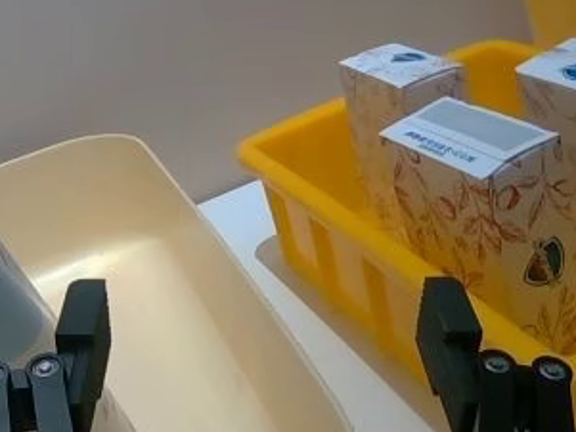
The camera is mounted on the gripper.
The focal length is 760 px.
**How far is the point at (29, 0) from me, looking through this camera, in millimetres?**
About 419 mm from the camera.

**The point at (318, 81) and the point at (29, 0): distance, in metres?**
0.201 m or so.

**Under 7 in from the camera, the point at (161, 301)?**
no

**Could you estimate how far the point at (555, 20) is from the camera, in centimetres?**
About 48.1 cm from the camera.

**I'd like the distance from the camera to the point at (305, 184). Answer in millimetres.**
About 349 mm from the camera.

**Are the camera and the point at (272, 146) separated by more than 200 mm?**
yes

